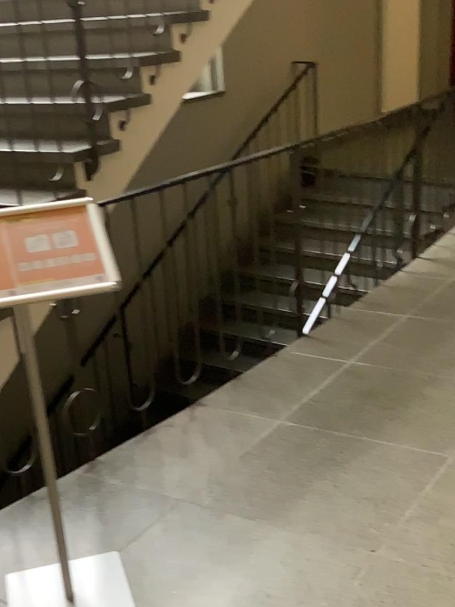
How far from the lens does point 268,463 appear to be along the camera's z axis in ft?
10.1

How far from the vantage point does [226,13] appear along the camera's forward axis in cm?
479

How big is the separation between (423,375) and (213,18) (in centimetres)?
217

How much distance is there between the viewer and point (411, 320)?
4.39 m

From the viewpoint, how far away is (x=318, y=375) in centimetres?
381

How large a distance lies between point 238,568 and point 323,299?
224 cm

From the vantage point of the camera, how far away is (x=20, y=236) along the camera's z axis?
2.13m

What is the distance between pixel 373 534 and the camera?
263cm

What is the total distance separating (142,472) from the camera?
3081 mm

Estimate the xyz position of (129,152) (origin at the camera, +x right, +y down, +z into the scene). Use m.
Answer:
(-0.45, -0.69, 4.18)

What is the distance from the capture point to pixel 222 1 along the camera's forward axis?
472cm

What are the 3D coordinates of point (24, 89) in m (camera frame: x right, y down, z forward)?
(-1.04, -1.09, 4.66)

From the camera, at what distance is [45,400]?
10.0ft

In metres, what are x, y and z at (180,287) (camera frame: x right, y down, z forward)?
(-0.19, -0.06, 3.61)
